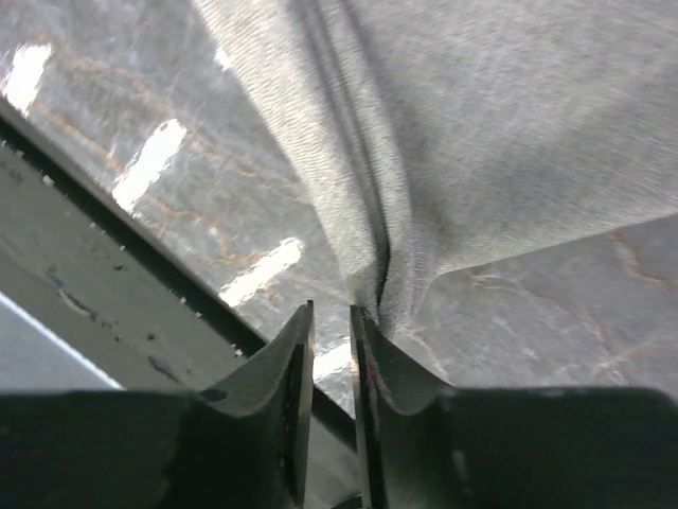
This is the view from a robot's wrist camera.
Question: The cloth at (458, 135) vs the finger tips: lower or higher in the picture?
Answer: The cloth at (458, 135) is higher in the picture.

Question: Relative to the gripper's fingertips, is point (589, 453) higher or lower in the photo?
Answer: Point (589, 453) is lower in the photo.

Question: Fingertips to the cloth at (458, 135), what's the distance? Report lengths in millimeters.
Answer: The cloth at (458, 135) is 76 millimeters away.

